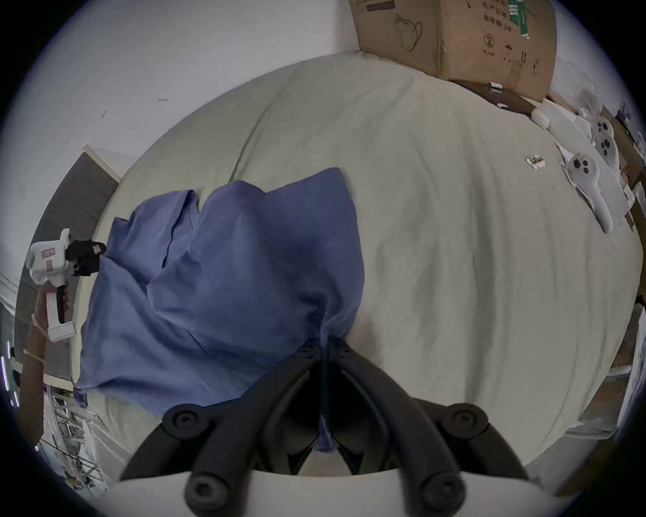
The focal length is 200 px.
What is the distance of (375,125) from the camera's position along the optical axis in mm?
199

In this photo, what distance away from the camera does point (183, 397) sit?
117 mm

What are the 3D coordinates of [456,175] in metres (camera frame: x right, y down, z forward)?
(0.124, -0.078, 0.144)

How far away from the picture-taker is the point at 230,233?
0.159 m

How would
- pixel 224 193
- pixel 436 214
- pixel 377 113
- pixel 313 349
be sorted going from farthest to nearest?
pixel 377 113 → pixel 224 193 → pixel 436 214 → pixel 313 349

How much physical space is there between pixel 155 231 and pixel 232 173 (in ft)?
0.487

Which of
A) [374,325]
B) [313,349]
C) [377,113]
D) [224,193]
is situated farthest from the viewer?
[377,113]

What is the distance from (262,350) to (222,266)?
0.259 ft

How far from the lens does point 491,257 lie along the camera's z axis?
11.0 centimetres

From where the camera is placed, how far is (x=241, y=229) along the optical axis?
0.155 m

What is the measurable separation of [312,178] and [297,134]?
0.105 m

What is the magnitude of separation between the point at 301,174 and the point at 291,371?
0.172 metres

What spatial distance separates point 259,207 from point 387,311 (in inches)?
5.39

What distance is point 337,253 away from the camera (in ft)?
0.459

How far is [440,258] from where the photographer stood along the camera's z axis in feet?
0.393

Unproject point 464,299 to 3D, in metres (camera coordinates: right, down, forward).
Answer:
(0.093, 0.026, 0.105)

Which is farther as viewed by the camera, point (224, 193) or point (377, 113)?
point (377, 113)

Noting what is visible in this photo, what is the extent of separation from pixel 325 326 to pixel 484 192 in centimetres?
17.7

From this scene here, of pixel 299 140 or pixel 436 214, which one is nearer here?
pixel 436 214

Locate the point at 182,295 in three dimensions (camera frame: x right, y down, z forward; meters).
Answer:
(-0.135, 0.035, 0.155)

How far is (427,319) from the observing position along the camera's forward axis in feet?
0.351

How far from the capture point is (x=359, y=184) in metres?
0.162

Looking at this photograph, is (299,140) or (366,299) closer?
(366,299)
